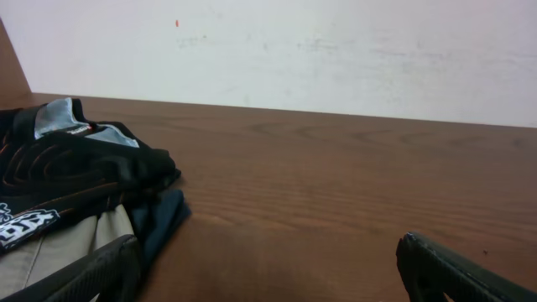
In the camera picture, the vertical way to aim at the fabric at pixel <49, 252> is down.
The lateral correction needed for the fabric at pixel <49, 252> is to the left.
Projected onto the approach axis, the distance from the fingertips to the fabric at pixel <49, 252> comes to 63 millimeters.
